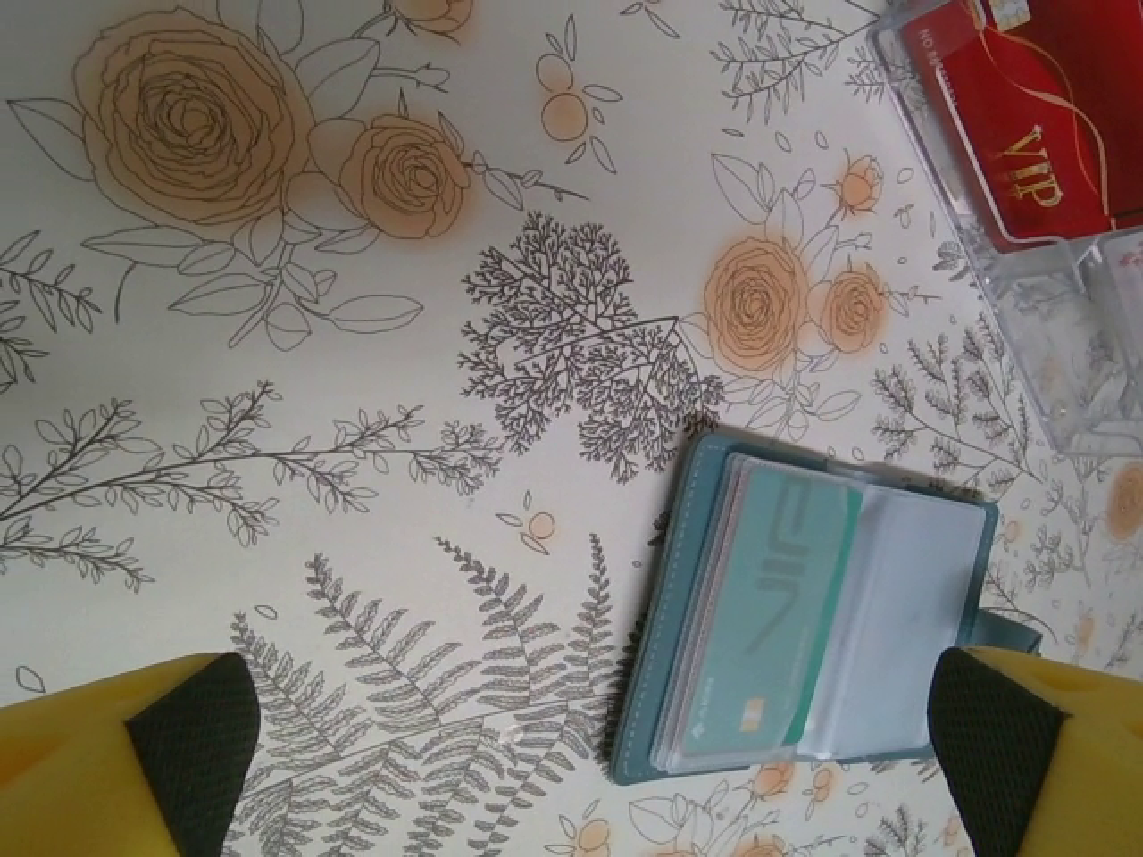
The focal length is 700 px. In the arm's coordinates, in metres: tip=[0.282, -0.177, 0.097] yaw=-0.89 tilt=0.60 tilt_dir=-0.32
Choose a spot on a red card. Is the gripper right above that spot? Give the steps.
Red card: at (1027, 152)
Spot straight below the gripper: (413, 533)
Gap right in the picture ≈ 0.192 m
Gap up in the picture ≈ 0.101 m
Picture right, in the arm's axes = (cos(yaw), sin(yaw)) = (cos(-0.89), sin(-0.89)) = (0.629, -0.777)
Picture up, in the arm's axes = (-sin(yaw), cos(yaw)) = (0.777, 0.629)
Move = gap right · picture right + gap up · picture up = 0.192 · (0.629, -0.777) + 0.101 · (0.777, 0.629) = (0.199, -0.086) m
Target = tip + move = (0.282, -0.177) + (0.199, -0.086) = (0.481, -0.263) m
Length of the move = √(0.199² + (-0.086)²) = 0.217 m
Lined up (within 0.02 m)? 0.217 ≥ 0.02, so no
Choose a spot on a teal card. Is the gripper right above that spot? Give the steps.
Teal card: at (774, 597)
Spot straight below the gripper: (413, 533)
Gap right in the picture ≈ 0.107 m
Gap up in the picture ≈ -0.035 m
Picture right, in the arm's axes = (cos(yaw), sin(yaw)) = (cos(-0.89), sin(-0.89)) = (0.629, -0.777)
Picture up, in the arm's axes = (-sin(yaw), cos(yaw)) = (0.777, 0.629)
Move = gap right · picture right + gap up · picture up = 0.107 · (0.629, -0.777) + (-0.035) · (0.777, 0.629) = (0.040, -0.105) m
Target = tip + move = (0.282, -0.177) + (0.040, -0.105) = (0.322, -0.282) m
Length of the move = √(0.040² + (-0.105)²) = 0.112 m
Lined up (within 0.02 m)? 0.112 ≥ 0.02, so no
